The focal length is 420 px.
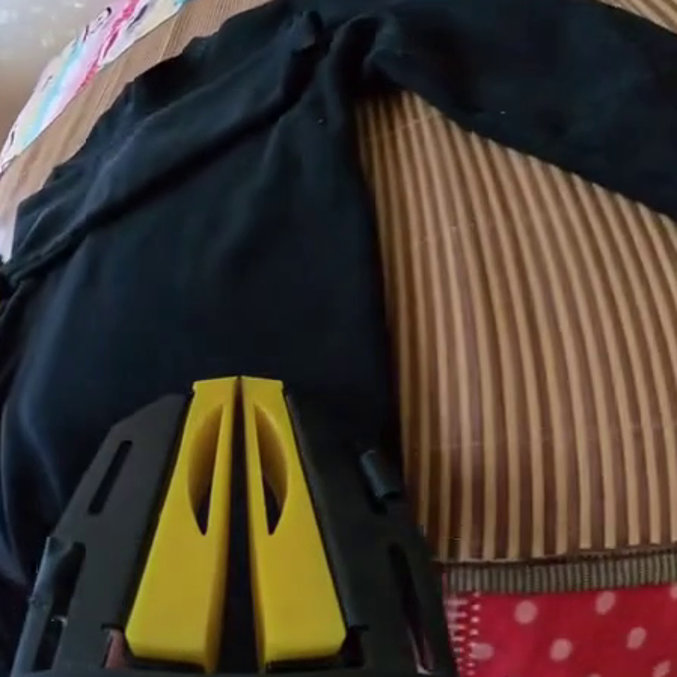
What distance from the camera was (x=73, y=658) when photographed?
1.67 inches

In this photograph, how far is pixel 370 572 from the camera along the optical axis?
0.223ft

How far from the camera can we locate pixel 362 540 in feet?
0.24

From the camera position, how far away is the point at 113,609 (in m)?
0.05

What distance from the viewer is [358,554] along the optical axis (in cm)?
7.1

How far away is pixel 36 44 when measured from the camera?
1210mm

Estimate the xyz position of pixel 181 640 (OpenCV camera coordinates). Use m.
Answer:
(-0.022, 0.045, 0.050)

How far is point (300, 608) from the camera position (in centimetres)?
6.0

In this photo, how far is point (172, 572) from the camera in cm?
6.0

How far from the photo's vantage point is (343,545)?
72 mm
